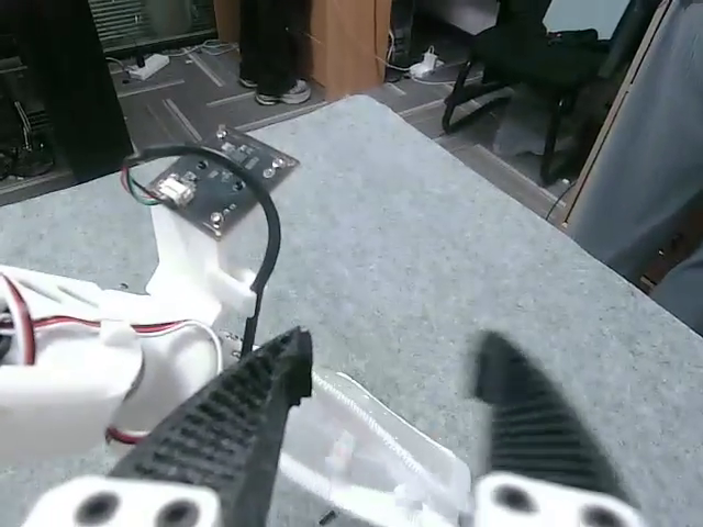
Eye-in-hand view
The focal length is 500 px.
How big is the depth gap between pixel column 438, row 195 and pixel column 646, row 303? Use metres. It's 0.093 metres deeper.
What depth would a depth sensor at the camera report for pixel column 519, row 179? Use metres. Looks like 1.542 metres.
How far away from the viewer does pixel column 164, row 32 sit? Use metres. Pixel column 164, row 32 sits about 1.922 metres away.
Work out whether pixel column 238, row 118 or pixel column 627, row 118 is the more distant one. Pixel column 238, row 118 is the more distant one.
